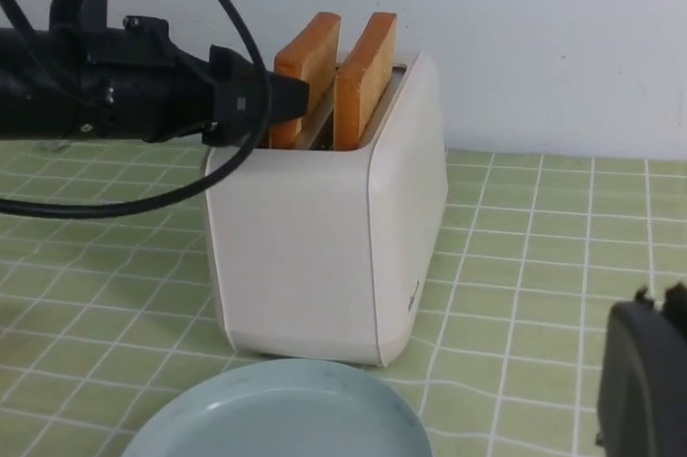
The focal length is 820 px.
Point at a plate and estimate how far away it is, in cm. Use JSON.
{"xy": [297, 416], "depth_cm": 53.0}
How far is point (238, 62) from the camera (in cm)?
44.3
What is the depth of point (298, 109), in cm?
48.3
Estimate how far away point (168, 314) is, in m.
0.651
